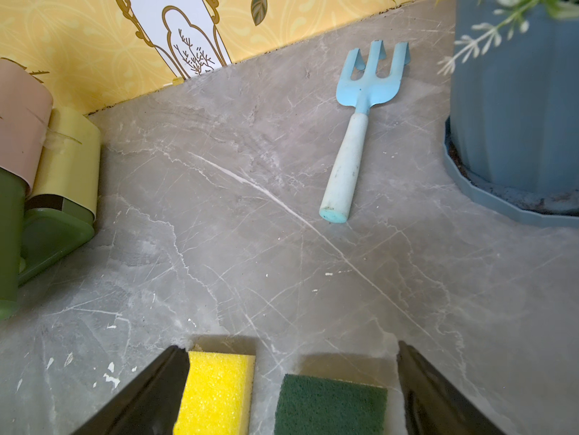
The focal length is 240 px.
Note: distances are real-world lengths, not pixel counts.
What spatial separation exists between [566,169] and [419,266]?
99mm

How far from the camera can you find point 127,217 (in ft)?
1.09

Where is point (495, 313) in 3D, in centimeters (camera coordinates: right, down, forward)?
(13.7, 5.9, 16.5)

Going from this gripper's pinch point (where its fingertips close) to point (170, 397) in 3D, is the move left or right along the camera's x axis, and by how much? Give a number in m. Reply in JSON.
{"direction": "left", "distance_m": 0.041}

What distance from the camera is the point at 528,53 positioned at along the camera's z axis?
109mm

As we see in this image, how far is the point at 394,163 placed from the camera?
0.24 meters

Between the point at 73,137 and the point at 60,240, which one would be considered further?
the point at 73,137

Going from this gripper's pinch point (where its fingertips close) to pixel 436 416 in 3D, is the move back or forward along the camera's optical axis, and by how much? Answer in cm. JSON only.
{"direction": "back", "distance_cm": 2.6}

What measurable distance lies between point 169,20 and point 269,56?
0.18 metres

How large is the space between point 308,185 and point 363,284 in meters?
0.11

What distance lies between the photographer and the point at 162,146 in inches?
15.04

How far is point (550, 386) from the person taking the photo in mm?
143

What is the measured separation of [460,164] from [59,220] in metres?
0.44

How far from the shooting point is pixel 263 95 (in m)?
0.35

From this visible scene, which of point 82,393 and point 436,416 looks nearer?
point 436,416

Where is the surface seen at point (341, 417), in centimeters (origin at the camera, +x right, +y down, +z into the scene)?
(3.1, 11.4, 14.9)

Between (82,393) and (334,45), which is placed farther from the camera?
(334,45)

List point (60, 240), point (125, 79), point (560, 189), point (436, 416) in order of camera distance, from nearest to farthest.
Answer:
point (436, 416) → point (560, 189) → point (60, 240) → point (125, 79)

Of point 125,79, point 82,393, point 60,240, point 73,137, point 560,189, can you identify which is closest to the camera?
point 560,189

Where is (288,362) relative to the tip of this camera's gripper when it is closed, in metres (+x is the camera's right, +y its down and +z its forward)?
(0.001, 0.055, 0.097)

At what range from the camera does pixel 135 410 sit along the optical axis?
0.220 ft

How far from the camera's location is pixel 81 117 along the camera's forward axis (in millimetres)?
403

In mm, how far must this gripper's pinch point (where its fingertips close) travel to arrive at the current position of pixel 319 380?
86

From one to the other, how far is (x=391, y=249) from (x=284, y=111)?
0.22 metres

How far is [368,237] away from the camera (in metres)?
0.21

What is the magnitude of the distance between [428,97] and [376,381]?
255 mm

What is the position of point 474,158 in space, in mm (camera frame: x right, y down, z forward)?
(137, -41, 184)
